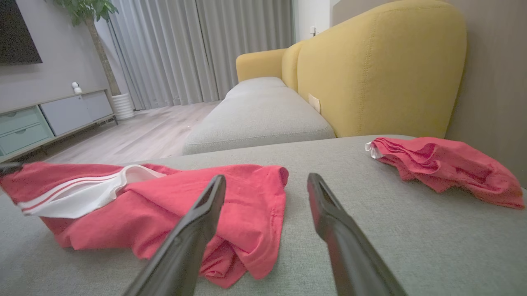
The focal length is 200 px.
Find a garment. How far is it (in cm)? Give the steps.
Location: (439, 161)
Edge pixels: (441, 192), (452, 140)
Size in pixels = √((452 − 441)² + (192 − 140)²) = 53 px
Physical size ≈ 6.6 cm
Depth = focal length × physical size ÷ size in pixels = 200 × 6.6 ÷ 53 = 24.9 cm
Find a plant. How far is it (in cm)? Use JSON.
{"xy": [87, 10], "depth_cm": 247.2}
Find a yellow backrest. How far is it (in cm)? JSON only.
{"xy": [381, 63], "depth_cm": 51.8}
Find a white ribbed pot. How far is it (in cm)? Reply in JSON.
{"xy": [121, 101], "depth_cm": 298.3}
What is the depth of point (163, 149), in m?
1.68
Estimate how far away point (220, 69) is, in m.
3.55
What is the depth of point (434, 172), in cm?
23.4
